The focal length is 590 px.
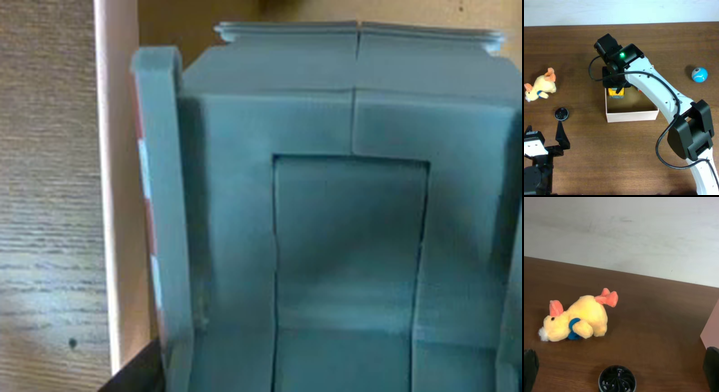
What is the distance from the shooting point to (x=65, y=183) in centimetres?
21.6

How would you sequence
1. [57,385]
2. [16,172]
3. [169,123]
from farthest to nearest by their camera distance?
1. [57,385]
2. [16,172]
3. [169,123]

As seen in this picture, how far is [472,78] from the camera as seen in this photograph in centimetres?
6.8

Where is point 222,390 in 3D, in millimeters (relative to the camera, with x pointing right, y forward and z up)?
(-4, 77, -24)

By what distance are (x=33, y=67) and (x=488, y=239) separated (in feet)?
0.59

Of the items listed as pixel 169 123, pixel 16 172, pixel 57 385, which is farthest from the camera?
pixel 57 385

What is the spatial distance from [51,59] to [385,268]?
167 millimetres

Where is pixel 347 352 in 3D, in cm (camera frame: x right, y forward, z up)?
(1.1, 7.5, -2.0)

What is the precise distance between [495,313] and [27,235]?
191 millimetres

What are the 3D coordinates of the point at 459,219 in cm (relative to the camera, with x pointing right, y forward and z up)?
(2.3, 6.8, -0.3)

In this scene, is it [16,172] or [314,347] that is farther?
[16,172]

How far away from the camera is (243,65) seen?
0.07m

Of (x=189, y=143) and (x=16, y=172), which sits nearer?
(x=189, y=143)

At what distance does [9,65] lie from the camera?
208 millimetres

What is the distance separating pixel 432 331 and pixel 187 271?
0.03 m

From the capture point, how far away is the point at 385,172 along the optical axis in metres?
0.07

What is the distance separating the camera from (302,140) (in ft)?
0.21

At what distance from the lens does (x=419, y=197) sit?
67mm

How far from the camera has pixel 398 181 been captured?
67mm

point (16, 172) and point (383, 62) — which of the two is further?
point (16, 172)

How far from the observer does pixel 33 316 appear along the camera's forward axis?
0.23 metres
